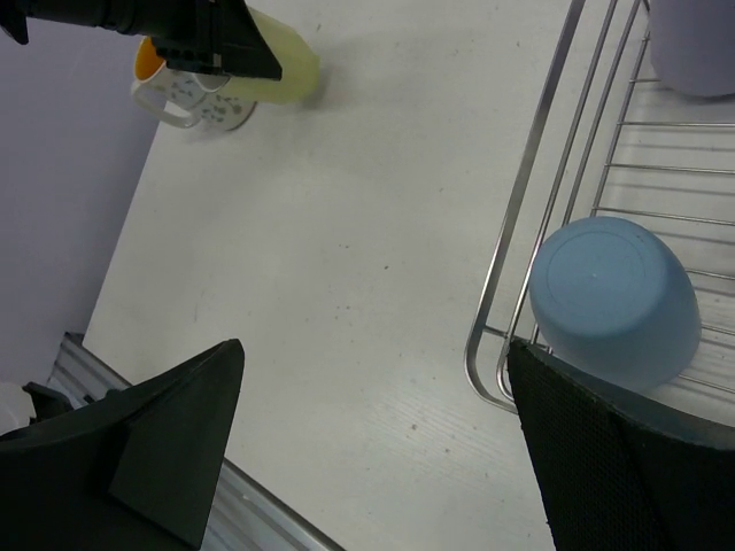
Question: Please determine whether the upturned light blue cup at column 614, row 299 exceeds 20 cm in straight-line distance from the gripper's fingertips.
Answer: No

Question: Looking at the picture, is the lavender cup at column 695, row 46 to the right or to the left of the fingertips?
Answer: Right

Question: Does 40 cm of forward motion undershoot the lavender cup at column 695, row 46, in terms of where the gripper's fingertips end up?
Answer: No

